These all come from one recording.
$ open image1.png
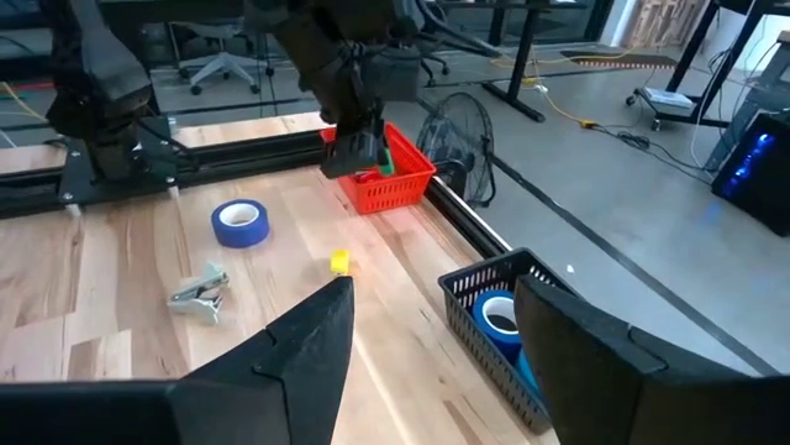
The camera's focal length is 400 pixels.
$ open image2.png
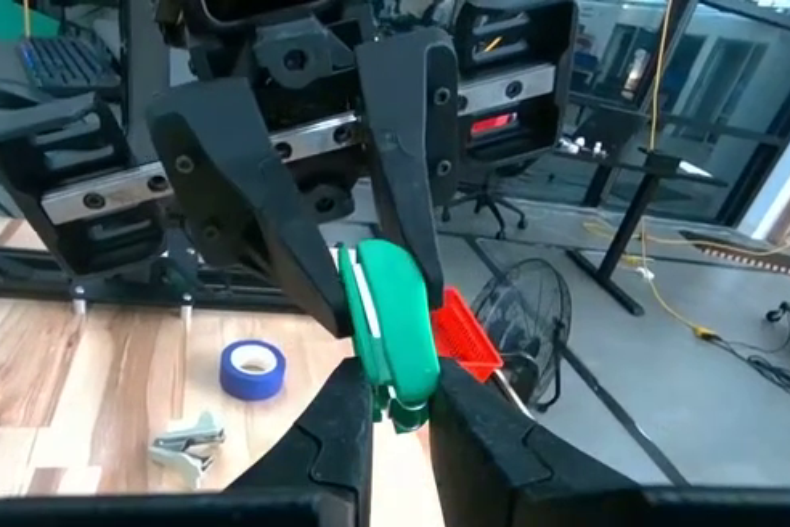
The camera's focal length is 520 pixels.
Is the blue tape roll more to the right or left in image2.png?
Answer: left
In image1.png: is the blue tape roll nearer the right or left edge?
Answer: left
